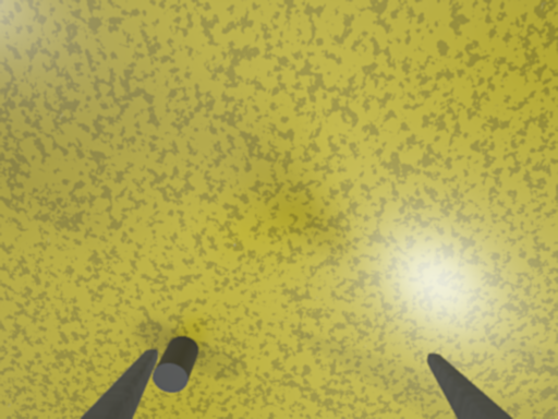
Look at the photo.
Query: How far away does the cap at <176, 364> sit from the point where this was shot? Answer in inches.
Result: ~6.1 inches
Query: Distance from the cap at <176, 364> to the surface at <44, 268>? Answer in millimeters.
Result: ~88 millimeters
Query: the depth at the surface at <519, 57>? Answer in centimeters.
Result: ~13.5 centimeters
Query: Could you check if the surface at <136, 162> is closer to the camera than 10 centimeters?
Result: no
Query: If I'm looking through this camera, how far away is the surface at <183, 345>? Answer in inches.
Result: ~6.6 inches
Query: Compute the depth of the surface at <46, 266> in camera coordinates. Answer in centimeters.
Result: ~16.5 centimeters
